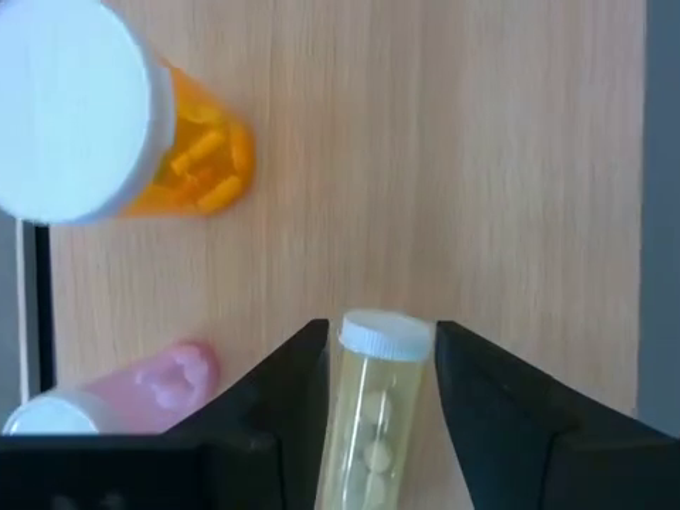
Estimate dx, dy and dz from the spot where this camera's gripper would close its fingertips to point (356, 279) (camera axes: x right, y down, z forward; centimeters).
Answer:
(-0.6, -1.2, 3.8)

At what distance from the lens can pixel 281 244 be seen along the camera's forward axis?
0.151 metres

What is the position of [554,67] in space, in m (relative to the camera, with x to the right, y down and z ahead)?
(0.063, -0.056, 0.135)

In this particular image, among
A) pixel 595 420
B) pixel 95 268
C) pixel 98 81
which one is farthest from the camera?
pixel 95 268

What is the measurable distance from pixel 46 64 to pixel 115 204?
1.14 inches

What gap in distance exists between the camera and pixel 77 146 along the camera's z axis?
86 mm

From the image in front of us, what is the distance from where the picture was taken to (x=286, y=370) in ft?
0.253

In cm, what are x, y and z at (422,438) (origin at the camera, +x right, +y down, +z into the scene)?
(2.7, 5.9, 14.8)

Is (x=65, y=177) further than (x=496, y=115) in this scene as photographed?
No

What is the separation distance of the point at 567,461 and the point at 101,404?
3.64 inches

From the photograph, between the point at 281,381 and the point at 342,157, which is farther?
the point at 342,157

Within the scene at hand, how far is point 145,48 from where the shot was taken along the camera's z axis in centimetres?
8.6

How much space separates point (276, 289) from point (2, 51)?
9.3 cm

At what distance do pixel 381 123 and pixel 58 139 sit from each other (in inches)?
3.51

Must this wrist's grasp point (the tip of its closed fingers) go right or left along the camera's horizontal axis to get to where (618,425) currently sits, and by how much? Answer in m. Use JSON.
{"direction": "right", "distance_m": 0.026}

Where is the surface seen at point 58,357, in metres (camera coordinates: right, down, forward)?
(-0.102, 0.037, 0.166)

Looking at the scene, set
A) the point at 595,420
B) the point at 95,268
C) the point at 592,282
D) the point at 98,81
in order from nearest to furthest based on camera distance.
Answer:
the point at 595,420
the point at 98,81
the point at 592,282
the point at 95,268

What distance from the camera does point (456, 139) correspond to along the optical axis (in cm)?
14.0

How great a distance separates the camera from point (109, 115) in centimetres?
8.5

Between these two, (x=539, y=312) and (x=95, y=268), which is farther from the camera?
(x=95, y=268)

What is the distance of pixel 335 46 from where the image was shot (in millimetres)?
144

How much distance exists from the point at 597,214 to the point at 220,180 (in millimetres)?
114

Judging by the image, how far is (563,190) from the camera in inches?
5.38

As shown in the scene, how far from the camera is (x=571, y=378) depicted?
139mm

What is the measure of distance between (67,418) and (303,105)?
10.7cm

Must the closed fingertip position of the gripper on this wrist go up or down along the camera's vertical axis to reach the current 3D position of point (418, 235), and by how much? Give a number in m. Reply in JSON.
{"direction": "up", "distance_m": 0.026}

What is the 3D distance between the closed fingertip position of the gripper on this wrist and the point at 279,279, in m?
0.053
